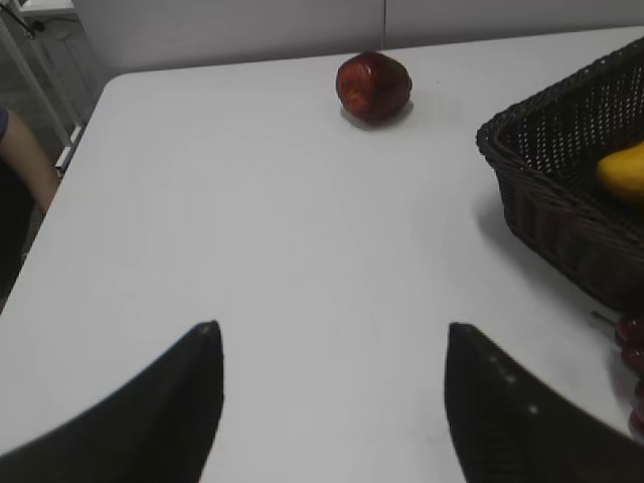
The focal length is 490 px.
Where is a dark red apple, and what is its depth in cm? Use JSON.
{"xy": [373, 87], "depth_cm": 55.2}
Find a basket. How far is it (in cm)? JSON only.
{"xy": [564, 216], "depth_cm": 33.8}
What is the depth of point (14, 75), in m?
2.163
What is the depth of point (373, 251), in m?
0.455
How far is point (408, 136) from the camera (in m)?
0.562
